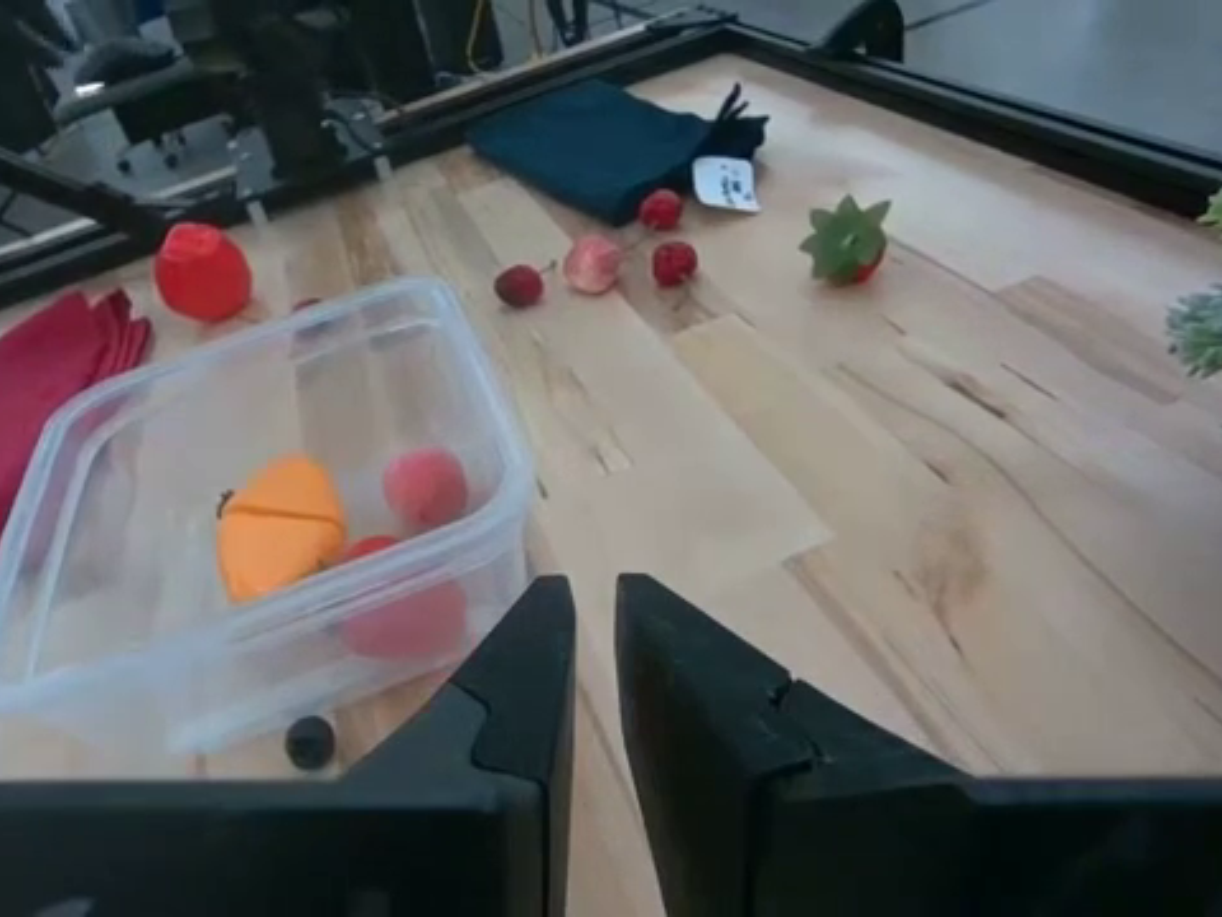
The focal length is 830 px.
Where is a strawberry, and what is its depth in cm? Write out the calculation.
Pixel: (843, 243)
Edge pixels: (838, 284), (850, 196)
Size in the image = √((850 - 838)² + (284 - 196)²) = 89 px
Actual size ≈ 3.9 cm
Depth = focal length · actual size / size in the image = 830 · 3.9 / 89 = 36.4 cm
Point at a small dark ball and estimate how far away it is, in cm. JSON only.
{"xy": [311, 737], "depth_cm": 25.4}
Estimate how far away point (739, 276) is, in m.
0.417
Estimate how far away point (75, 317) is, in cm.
53.4
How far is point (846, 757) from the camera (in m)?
0.060
